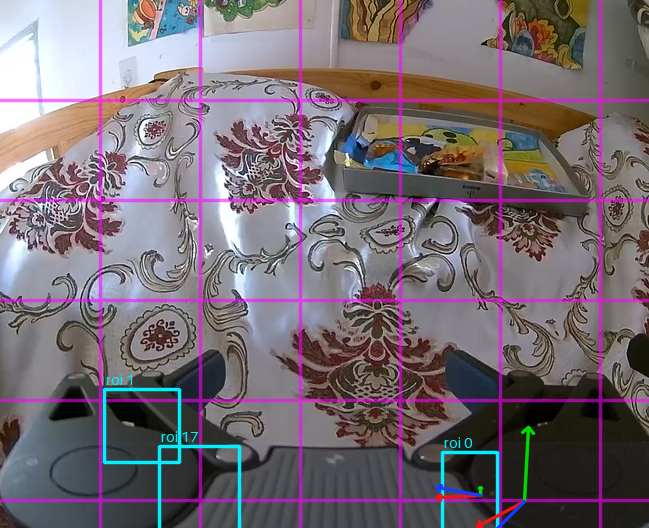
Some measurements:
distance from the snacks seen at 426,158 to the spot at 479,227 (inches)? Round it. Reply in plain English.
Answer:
I get 5 in.
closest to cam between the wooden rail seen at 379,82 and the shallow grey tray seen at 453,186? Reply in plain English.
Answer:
Closer: the shallow grey tray
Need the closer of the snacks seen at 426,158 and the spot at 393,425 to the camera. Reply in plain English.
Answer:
The spot at 393,425 is nearer the lens.
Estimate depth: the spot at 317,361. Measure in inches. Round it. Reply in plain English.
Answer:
Depth: 11 in.
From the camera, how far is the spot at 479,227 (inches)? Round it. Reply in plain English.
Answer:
Estimated at 16 in.
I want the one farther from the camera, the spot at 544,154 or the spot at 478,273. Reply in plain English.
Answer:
The spot at 544,154 is deeper.
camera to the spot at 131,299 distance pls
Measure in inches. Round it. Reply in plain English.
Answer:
Its depth is about 12 in.
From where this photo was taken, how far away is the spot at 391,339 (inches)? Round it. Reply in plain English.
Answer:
Estimated at 12 in.
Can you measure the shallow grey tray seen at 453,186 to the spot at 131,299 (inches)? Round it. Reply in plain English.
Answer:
Roughly 16 in.
